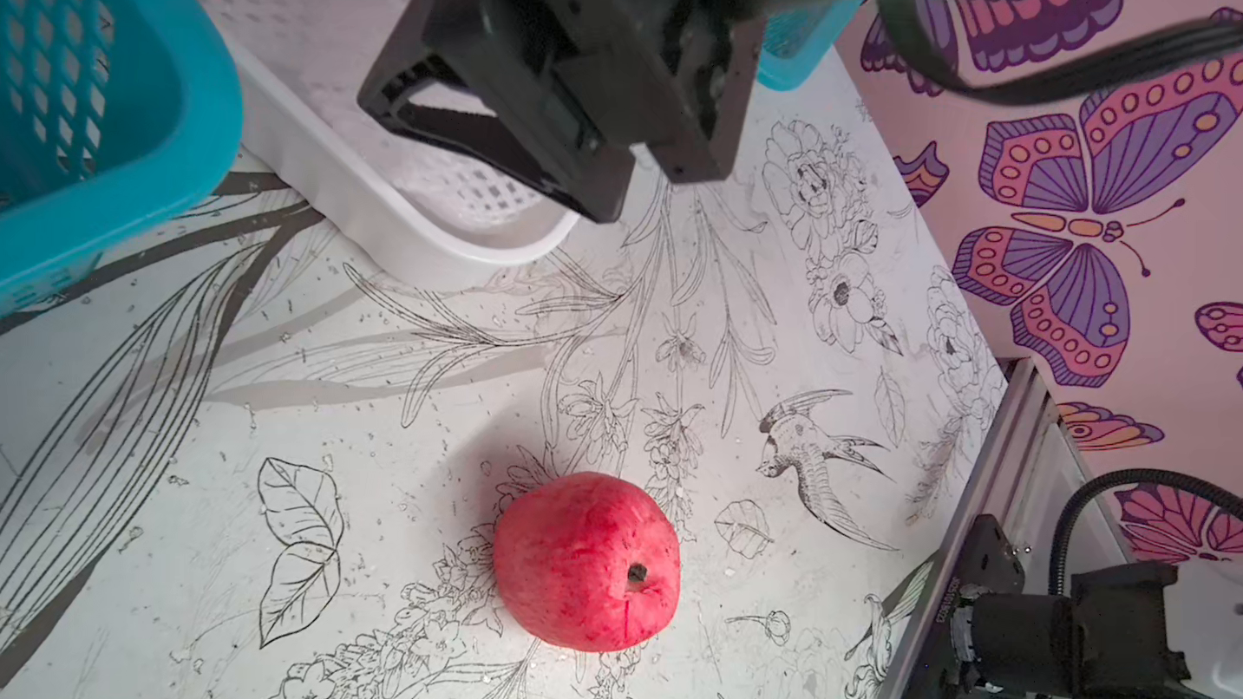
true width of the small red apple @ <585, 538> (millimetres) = 76
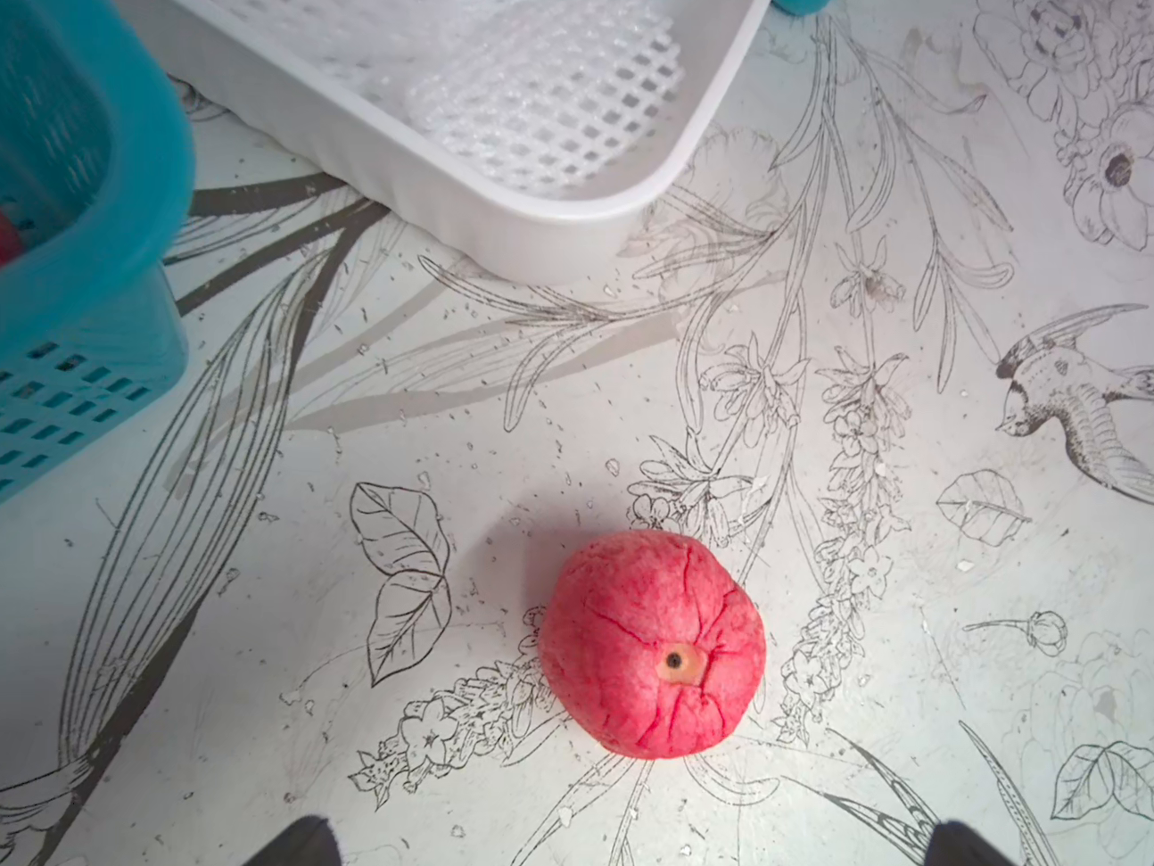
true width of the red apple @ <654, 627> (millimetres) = 61
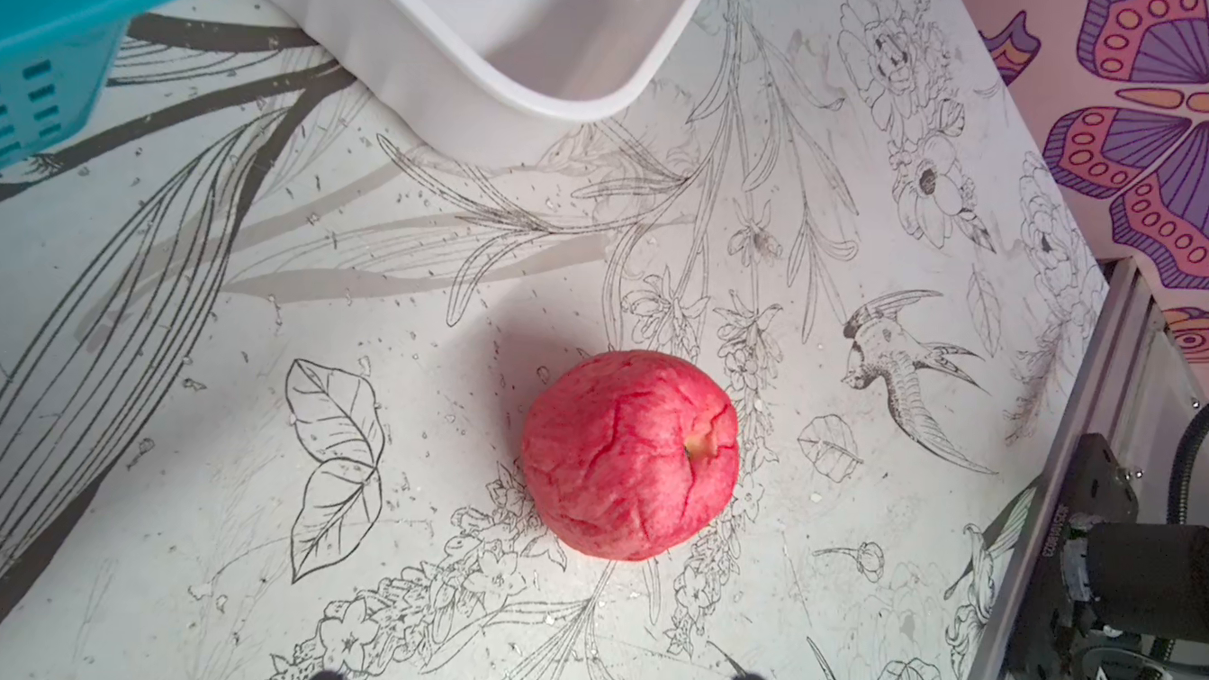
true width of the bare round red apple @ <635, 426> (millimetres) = 72
